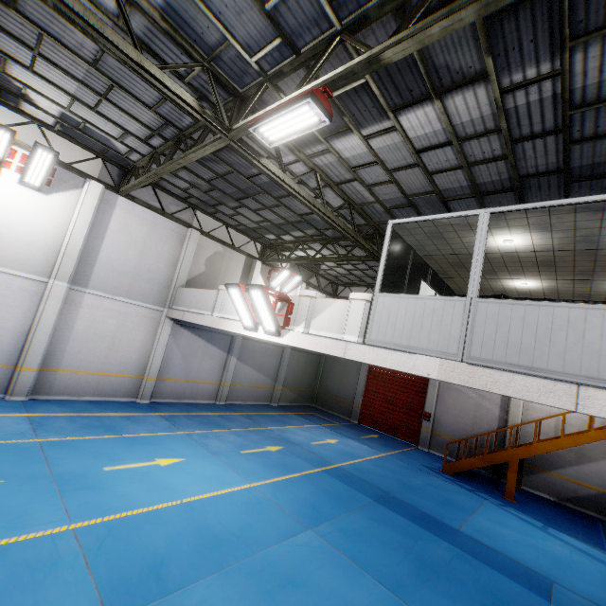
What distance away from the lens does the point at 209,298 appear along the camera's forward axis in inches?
462

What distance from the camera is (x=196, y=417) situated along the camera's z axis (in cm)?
1279

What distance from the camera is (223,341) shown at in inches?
631

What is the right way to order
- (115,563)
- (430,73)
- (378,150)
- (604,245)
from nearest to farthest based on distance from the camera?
1. (115,563)
2. (430,73)
3. (604,245)
4. (378,150)

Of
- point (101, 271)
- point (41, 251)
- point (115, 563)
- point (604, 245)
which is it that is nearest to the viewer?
point (115, 563)

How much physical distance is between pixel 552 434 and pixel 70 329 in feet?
66.4

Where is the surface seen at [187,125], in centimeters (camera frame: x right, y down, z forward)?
(-328, -507, 865)

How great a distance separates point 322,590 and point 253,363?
512 inches

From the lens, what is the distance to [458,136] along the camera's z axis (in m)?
6.83

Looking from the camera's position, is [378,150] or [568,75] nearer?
[568,75]

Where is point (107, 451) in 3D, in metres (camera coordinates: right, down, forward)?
(-5.19, 3.93, 8.04)

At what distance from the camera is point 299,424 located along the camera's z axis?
51.1 feet

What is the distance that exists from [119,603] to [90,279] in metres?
10.6

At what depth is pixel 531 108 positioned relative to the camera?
5.77m

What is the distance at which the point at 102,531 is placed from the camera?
5184 millimetres

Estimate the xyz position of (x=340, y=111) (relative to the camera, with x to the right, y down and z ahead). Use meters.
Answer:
(0.84, -4.30, 6.80)

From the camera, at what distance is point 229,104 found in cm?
724

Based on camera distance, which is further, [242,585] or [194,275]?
[194,275]

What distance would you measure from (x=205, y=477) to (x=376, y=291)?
6.44m

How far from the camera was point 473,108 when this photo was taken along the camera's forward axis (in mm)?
6055

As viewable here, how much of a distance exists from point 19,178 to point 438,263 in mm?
13593

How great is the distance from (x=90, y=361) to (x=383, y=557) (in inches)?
458
